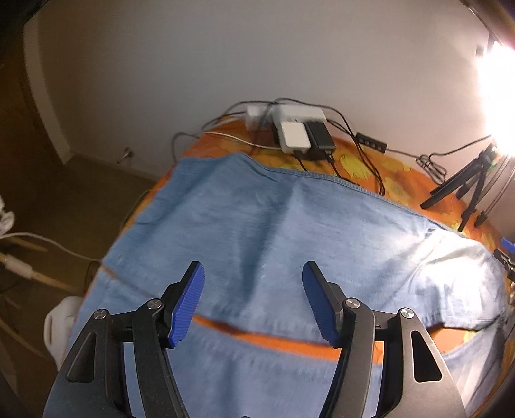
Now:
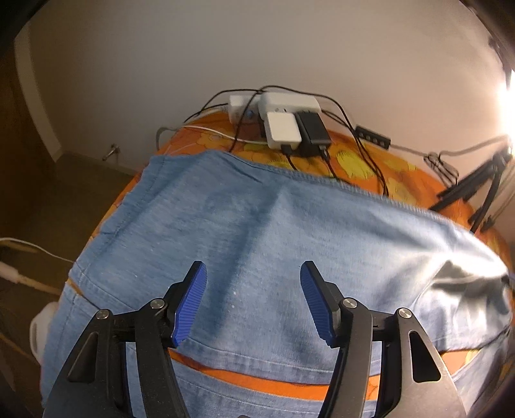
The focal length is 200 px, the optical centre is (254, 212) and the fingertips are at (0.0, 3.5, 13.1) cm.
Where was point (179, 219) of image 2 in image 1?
[212, 210]
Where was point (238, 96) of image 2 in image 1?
[255, 107]
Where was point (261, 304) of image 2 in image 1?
[285, 276]
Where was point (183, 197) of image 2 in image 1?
[214, 191]
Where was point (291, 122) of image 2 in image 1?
[301, 130]
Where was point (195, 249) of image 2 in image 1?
[226, 234]
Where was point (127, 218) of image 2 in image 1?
[162, 209]
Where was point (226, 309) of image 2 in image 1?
[257, 279]
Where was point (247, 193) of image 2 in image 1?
[266, 190]
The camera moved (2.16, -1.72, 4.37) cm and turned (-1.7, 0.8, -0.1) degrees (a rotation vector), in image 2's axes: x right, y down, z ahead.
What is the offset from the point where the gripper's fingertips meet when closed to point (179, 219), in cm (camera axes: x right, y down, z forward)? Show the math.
Same point in image 1: (212, 210)
Lens distortion: too large to triangulate
Depth ~ 19.2 cm
Right of the camera ~ -7.6 cm
Down from the camera ~ 0.7 cm
From the fingertips = (right, down, depth) - fingertips = (-7.6, 0.7, 19.2) - (0.0, 3.5, 13.1) = (-7.6, -2.8, 6.1) cm
Would closing now pinch that exact spot? no
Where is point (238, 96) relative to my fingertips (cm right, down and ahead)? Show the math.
Same point in image 1: (255, 107)
Lens distortion: too large to triangulate
Depth ~ 28.3 cm
Right of the camera ~ -2.5 cm
Down from the camera ~ -18.7 cm
From the fingertips = (right, down, depth) - fingertips = (-2.5, -18.7, 28.3) - (0.0, 3.5, 13.1) = (-2.5, -22.2, 15.2) cm
Would closing now pinch that exact spot? no
